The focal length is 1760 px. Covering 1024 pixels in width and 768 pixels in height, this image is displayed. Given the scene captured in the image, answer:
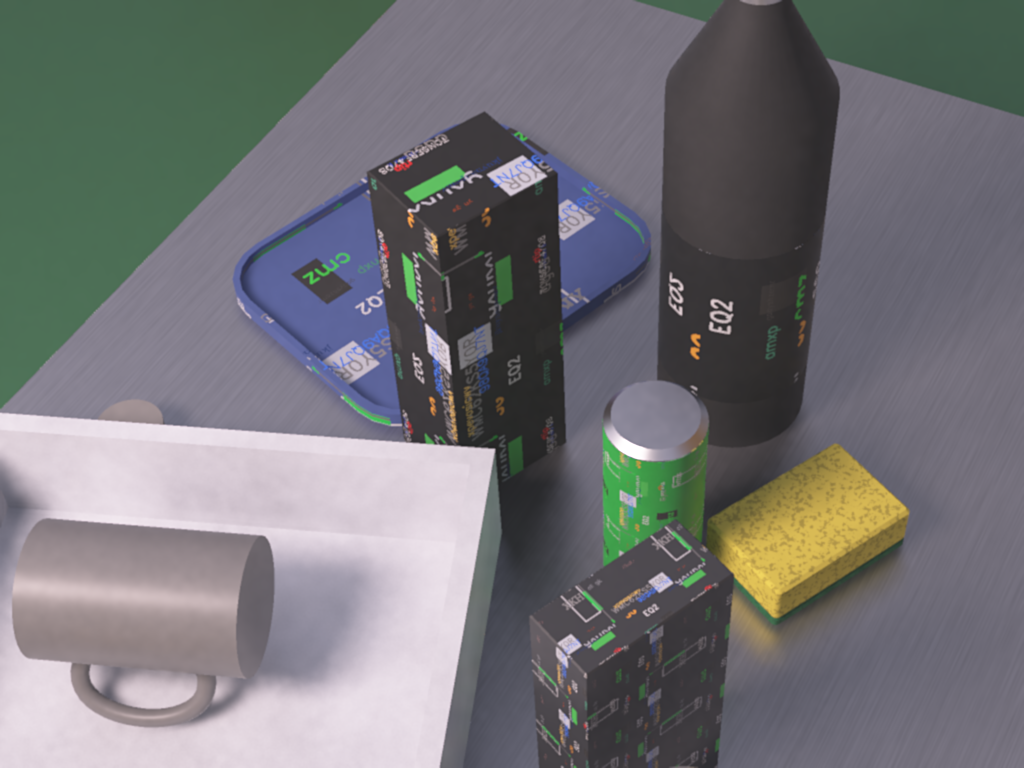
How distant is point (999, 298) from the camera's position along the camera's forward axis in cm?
110.4

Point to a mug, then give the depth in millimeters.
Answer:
[144,607], 865 millimeters

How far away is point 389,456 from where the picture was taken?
0.944m

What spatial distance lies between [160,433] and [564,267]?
0.302m

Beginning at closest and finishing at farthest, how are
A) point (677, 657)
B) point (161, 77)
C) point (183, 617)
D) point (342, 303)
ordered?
1. point (677, 657)
2. point (183, 617)
3. point (342, 303)
4. point (161, 77)

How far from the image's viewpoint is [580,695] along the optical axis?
0.753 metres

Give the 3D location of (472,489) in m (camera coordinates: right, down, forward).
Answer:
(-0.021, 0.056, 0.926)

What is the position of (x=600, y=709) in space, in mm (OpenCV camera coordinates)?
(38, 141, 764)

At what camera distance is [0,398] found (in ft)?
6.417

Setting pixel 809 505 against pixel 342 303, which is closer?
pixel 809 505

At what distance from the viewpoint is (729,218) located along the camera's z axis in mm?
898

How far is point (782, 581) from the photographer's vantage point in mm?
931

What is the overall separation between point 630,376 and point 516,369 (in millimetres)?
131

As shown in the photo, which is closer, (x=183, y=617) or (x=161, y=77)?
(x=183, y=617)

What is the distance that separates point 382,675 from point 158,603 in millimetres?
136

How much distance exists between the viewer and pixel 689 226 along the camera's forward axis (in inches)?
36.15

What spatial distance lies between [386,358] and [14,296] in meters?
1.100

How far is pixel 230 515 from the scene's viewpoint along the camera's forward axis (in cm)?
100.1

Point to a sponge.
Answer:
[807,532]
